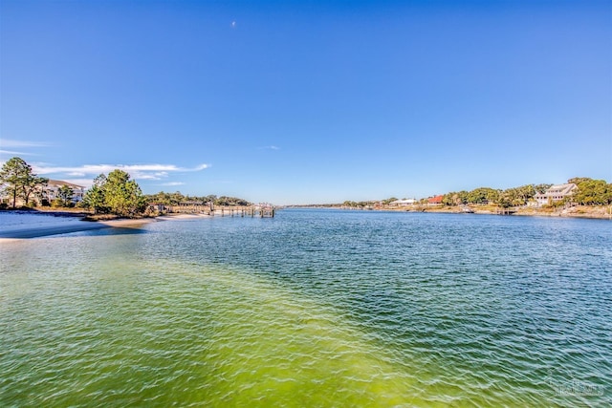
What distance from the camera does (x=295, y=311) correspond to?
40.4 ft

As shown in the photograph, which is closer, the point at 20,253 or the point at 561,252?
the point at 20,253

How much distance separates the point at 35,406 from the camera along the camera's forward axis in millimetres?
6141

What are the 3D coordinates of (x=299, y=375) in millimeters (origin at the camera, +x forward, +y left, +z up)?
(7527, 181, -5021)

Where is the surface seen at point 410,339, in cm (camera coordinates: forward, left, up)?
(984, -399, -518)

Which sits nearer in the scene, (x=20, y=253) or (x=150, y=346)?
(x=150, y=346)

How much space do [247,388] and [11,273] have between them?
66.8ft

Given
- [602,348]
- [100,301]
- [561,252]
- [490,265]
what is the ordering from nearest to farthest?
1. [602,348]
2. [100,301]
3. [490,265]
4. [561,252]

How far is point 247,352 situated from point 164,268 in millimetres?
13936

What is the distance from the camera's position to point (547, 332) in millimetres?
10469

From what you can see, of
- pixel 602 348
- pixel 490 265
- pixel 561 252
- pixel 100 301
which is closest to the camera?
pixel 602 348

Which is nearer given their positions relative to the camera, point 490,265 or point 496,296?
point 496,296

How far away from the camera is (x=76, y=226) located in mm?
47625

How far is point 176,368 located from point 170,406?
1.65m

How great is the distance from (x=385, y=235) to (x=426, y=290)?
101 ft

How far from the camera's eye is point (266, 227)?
2372 inches

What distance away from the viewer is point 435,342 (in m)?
9.66

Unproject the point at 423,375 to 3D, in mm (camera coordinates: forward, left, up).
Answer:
(7676, -3484, -5120)

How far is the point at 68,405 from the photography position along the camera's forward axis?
6180 mm

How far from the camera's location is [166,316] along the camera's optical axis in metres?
11.3

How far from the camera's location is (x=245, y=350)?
8906 millimetres

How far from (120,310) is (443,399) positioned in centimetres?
1313

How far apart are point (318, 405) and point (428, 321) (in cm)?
719
